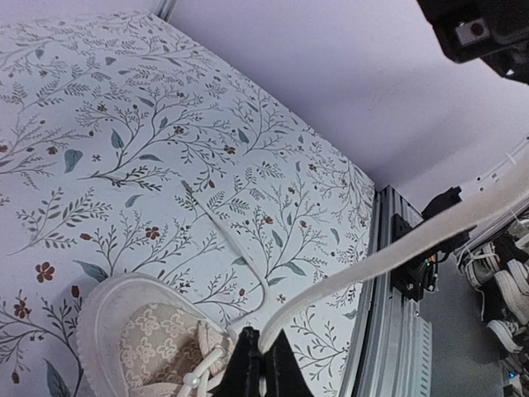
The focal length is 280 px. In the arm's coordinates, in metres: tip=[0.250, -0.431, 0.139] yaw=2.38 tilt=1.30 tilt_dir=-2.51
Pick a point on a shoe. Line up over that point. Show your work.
Shoe: pixel (147, 343)
Where the gripper would land: (193, 366)
Error right in the picture ≈ -0.027 m
Error up in the picture ≈ 0.011 m
Picture right, in the arm's axes = (cos(yaw), sin(yaw)) = (cos(2.38), sin(2.38)) = (-0.724, 0.690)
Picture up, in the arm's axes = (-sin(yaw), cos(yaw)) = (-0.690, -0.724)
Move = error right × picture right + error up × picture up = -0.027 × (-0.724, 0.690) + 0.011 × (-0.690, -0.724) = (0.012, -0.027) m
Goal = tip + move = (0.250, -0.431) + (0.012, -0.027) = (0.262, -0.458) m
Length of the move = √(0.012² + (-0.027)²) = 0.030 m
Lined up before the move (within 0.02 m)? 0.030 ≥ 0.02, so no
